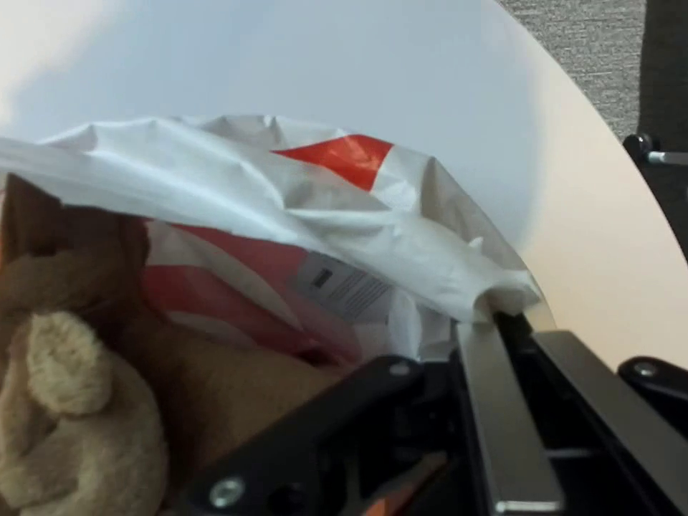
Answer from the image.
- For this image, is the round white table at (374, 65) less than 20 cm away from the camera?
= No.
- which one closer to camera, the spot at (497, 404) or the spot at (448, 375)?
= spot at (497, 404)
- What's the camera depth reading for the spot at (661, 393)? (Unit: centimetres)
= 10.8
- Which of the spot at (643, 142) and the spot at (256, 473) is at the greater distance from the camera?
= spot at (643, 142)
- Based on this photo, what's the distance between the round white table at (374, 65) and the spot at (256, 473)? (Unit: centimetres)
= 21.4
